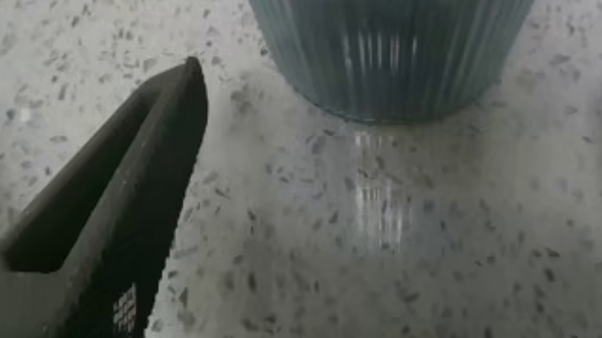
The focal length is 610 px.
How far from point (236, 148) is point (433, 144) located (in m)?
0.05

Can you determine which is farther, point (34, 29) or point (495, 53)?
point (34, 29)

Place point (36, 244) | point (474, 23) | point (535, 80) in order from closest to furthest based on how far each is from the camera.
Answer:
1. point (36, 244)
2. point (474, 23)
3. point (535, 80)

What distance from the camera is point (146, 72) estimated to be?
6.84 inches

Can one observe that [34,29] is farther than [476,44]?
Yes

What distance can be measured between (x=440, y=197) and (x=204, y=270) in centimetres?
6.0

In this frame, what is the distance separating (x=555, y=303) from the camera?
5.44 inches

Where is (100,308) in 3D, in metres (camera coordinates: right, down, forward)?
(-0.025, 0.018, 0.084)

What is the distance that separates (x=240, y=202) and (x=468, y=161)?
0.192 ft

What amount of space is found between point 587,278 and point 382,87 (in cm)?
6.6

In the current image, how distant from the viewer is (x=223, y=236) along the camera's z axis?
0.15 metres

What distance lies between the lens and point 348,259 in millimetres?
148

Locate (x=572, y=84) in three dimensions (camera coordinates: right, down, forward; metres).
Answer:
(0.074, -0.023, 0.158)

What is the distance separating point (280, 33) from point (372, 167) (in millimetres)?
42

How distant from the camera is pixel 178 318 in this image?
0.15 m

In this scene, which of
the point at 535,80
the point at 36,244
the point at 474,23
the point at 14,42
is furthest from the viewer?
the point at 14,42

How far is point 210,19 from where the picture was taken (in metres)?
0.18

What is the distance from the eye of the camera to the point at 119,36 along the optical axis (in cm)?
18.0

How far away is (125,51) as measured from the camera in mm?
178

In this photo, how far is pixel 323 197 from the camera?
0.15 m

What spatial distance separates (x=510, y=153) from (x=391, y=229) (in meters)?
0.04

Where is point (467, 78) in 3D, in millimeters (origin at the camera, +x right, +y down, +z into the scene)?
(40, -22, 142)

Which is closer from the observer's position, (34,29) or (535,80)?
(535,80)
